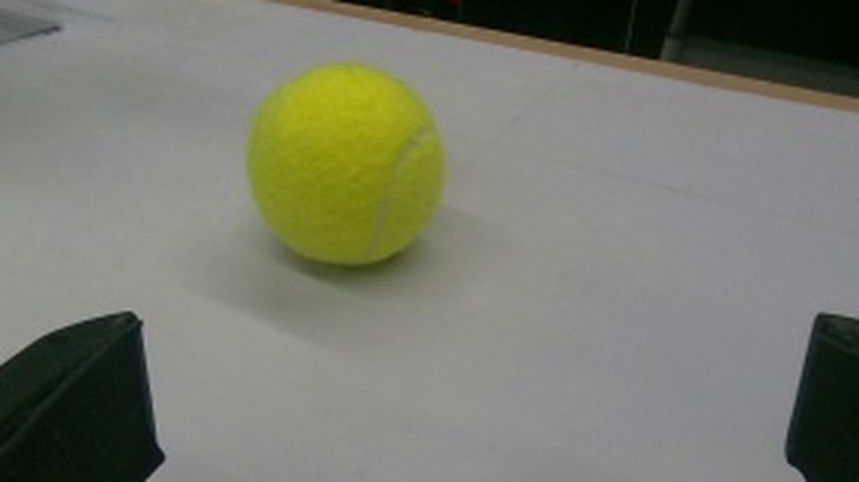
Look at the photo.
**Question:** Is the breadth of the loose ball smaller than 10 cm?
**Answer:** Yes.

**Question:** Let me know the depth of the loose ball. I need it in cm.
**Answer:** 19 cm.

